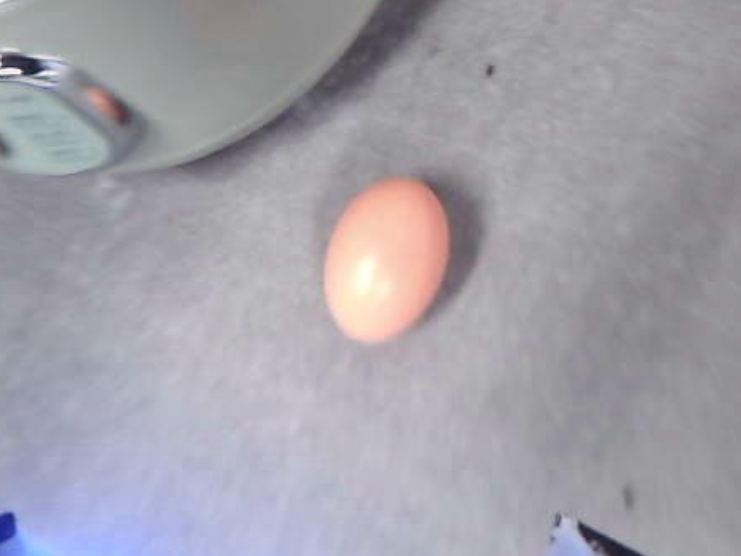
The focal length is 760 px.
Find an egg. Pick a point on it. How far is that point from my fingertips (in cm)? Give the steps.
Where the fingertips would meet: at (288, 533), depth ≈ 13.4 cm
Egg: at (386, 258), depth ≈ 26.4 cm
Ahead = object depth − fingertip depth = 26.4 − 13.4 = 13.0 cm
Right of the fingertips ≈ 3.4 cm
Down from the fingertips ≈ -7.0 cm
Total distance = √(ahead² + right² + down²) = √(13.0² + 3.4² + (-7.0)²) = 15.2 cm
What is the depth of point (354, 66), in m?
0.312
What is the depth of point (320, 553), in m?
0.299
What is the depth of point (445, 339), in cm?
29.2
